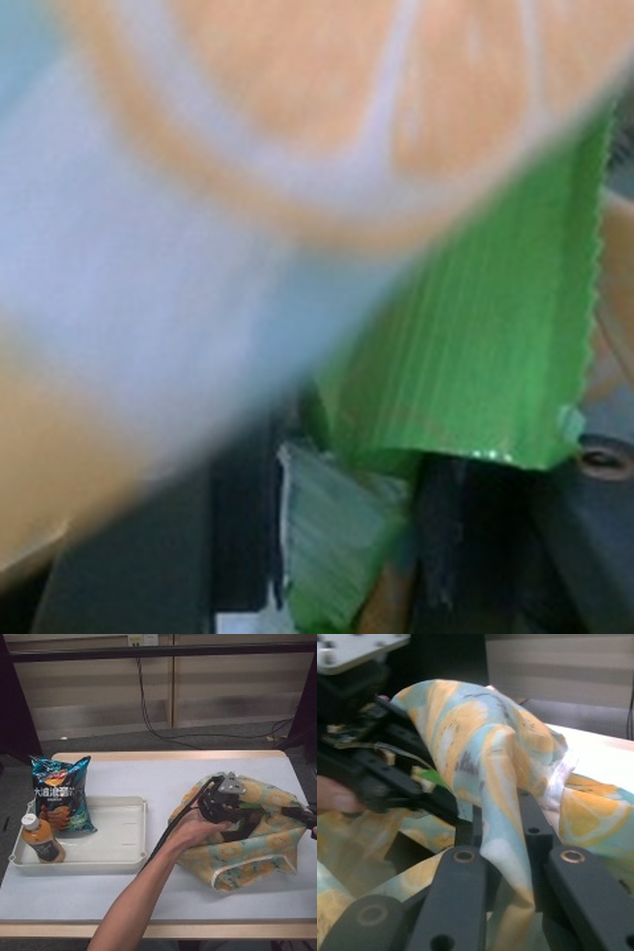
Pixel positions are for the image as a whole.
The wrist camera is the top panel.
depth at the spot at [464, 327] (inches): 2.5
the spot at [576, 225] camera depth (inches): 2.5
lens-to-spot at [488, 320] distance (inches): 2.5
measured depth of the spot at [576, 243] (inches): 2.5
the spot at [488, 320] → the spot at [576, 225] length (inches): 0.4
